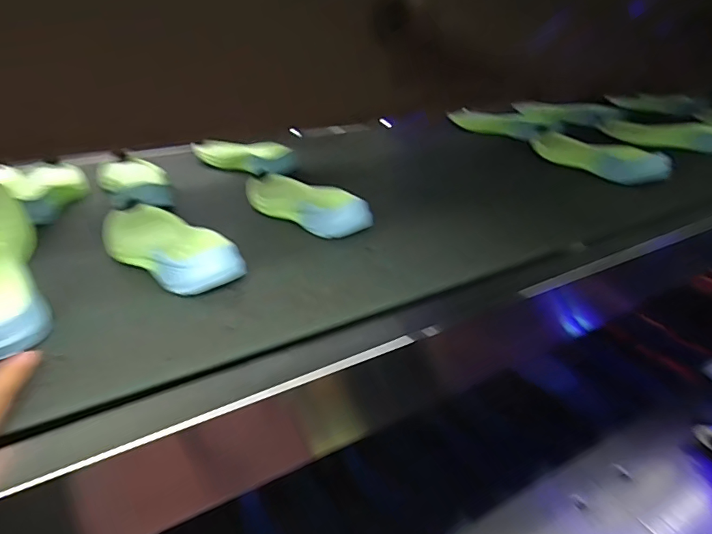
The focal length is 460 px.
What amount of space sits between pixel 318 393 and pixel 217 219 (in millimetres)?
354

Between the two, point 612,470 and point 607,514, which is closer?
point 607,514

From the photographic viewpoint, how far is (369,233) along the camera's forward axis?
612 mm

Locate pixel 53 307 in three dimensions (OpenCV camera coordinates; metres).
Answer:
(-0.295, 0.039, 0.446)

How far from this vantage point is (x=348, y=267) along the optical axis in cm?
53.3

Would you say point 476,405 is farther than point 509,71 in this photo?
No

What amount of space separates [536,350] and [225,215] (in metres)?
0.663

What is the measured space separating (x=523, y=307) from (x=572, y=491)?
1.151ft

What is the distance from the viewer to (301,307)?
467 millimetres

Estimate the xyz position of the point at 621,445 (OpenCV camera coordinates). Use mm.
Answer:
(485, 326, 839)

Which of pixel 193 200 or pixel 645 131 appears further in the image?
pixel 645 131

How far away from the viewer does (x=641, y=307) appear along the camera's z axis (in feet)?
4.231

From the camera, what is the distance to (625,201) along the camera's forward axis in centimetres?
98.0

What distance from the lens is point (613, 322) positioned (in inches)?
50.89

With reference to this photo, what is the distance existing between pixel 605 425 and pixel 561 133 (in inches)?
23.88

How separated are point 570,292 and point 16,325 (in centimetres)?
100.4

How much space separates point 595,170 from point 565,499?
2.112ft

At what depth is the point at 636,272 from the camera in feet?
4.159

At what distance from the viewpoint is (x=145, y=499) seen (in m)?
0.686

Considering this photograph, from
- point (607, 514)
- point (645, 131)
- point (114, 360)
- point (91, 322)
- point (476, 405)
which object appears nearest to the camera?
point (114, 360)

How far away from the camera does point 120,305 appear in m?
0.457

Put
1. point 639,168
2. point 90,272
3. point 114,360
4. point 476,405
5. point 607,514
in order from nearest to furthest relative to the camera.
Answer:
1. point 114,360
2. point 90,272
3. point 607,514
4. point 639,168
5. point 476,405

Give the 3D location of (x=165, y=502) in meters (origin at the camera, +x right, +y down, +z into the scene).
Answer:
(-0.288, 0.355, 0.690)
